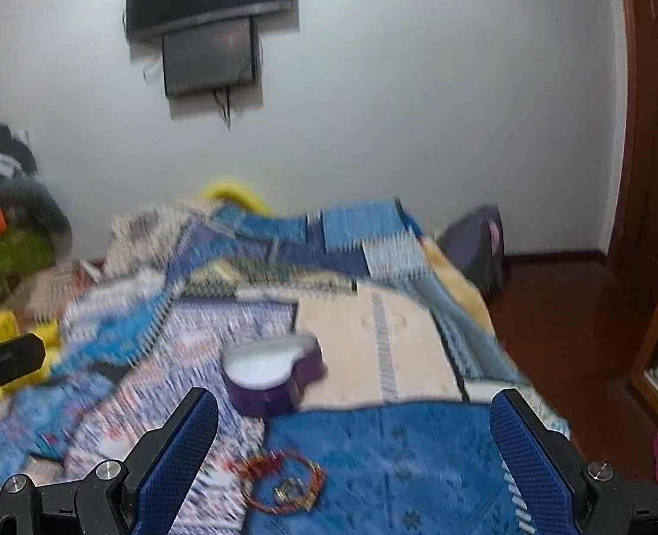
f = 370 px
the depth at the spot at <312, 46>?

Estimated at 134.9 centimeters.

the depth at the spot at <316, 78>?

Estimated at 140.8 centimeters.

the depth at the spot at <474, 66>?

Estimated at 139.5 centimeters.

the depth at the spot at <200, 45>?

Estimated at 125.1 centimeters.

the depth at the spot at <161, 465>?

Estimated at 7.4 centimeters.

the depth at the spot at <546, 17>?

Estimated at 126.4 centimeters.

